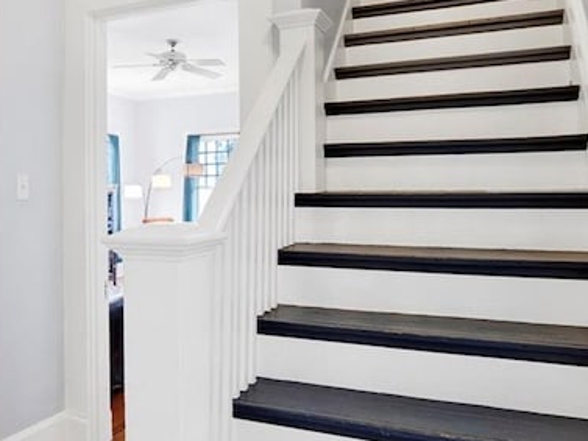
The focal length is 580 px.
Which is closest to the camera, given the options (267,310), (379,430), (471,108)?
(379,430)

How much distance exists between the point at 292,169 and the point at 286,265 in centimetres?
43

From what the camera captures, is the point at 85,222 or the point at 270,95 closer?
the point at 270,95

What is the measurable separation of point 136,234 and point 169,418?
1.48ft

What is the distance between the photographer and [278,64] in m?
2.23

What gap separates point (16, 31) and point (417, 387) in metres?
2.24

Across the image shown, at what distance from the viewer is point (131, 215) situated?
814 centimetres

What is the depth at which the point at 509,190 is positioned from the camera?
234 cm

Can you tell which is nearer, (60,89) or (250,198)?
(250,198)

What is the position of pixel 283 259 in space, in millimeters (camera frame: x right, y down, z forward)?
(-43, 141, 2136)

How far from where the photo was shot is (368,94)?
2839mm

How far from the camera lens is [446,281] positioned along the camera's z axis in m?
1.95

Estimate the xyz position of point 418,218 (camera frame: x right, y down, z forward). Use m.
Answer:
(0.46, -0.01, 2.25)

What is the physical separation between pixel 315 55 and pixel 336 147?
41 cm

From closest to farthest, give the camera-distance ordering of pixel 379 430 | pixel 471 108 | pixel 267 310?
pixel 379 430
pixel 267 310
pixel 471 108

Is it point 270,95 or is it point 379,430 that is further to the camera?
point 270,95

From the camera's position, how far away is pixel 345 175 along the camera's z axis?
260 cm

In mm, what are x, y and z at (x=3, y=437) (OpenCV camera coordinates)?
(-1283, 959, 2504)

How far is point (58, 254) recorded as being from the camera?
2.83 meters

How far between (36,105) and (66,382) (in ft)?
4.53

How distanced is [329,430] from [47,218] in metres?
1.81

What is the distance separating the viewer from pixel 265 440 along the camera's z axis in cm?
172

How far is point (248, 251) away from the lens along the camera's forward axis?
1837 millimetres
